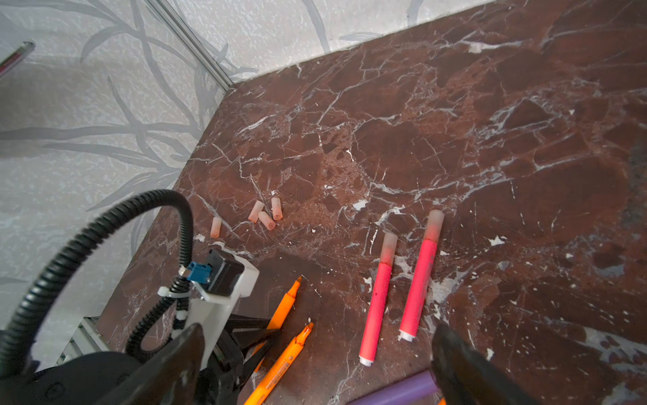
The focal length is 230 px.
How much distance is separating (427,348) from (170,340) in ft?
0.788

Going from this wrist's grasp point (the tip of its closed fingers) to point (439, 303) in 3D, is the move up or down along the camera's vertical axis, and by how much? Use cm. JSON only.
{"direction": "down", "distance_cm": 4.5}

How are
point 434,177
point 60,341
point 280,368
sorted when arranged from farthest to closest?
point 60,341 > point 434,177 > point 280,368

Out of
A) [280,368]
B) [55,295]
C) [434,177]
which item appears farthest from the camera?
[434,177]

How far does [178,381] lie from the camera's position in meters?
0.078

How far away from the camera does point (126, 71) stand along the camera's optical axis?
0.576m

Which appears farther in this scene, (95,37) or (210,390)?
(95,37)

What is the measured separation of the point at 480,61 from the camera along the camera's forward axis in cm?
33.8

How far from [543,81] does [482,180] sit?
0.147 m

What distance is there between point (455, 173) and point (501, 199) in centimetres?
5.5

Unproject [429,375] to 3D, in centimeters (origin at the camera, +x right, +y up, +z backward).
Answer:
(10.3, -14.3, -20.4)

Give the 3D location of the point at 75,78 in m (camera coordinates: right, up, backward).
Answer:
(-0.531, 0.262, -0.504)

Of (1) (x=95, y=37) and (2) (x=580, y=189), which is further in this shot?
(1) (x=95, y=37)

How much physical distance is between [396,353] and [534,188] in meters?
0.217

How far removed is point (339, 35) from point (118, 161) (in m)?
0.622

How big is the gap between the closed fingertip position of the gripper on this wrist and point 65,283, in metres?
0.113

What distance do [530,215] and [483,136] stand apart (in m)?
0.108

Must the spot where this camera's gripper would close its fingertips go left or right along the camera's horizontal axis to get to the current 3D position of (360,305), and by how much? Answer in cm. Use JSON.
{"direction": "right", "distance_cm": 5.4}

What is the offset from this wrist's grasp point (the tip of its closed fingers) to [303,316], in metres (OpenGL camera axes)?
(-0.014, -0.085, -0.199)

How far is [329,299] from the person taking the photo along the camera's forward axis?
288 millimetres

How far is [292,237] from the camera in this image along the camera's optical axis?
1.175 ft

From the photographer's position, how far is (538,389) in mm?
180

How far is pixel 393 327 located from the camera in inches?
9.59

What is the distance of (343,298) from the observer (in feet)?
0.921

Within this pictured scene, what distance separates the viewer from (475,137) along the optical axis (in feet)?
0.957

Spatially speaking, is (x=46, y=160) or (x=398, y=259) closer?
(x=398, y=259)

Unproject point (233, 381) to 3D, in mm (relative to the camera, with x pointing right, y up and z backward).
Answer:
(-72, -148, -203)
